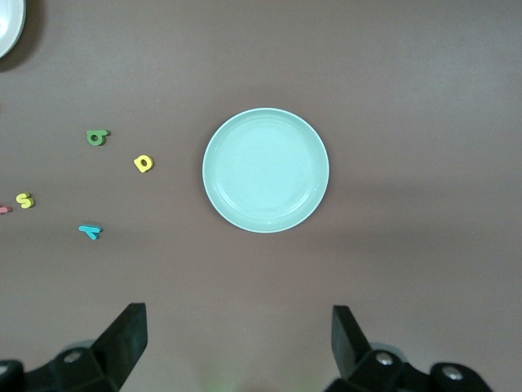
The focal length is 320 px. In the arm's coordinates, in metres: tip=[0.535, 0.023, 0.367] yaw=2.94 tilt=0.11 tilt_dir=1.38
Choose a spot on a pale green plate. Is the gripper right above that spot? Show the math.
Pale green plate: at (266, 170)
Spot straight below the gripper: (253, 182)
Offset right in the image ≈ 0.021 m
Offset up in the image ≈ 0.020 m
Image right, in the arm's axes = (cos(yaw), sin(yaw)) = (cos(2.94), sin(2.94)) = (-0.980, 0.200)
Image up, in the arm's axes = (-sin(yaw), cos(yaw)) = (-0.200, -0.980)
Move = offset right * image right + offset up * image up = 0.021 * (-0.980, 0.200) + 0.020 * (-0.200, -0.980) = (-0.025, -0.015) m
Goal = tip + move = (0.535, 0.023) + (-0.025, -0.015) = (0.510, 0.008) m
Length of the move = sqrt((-0.025)^2 + (-0.015)^2) = 0.029 m
Lined up (within 0.02 m)? 0.029 >= 0.02, so no
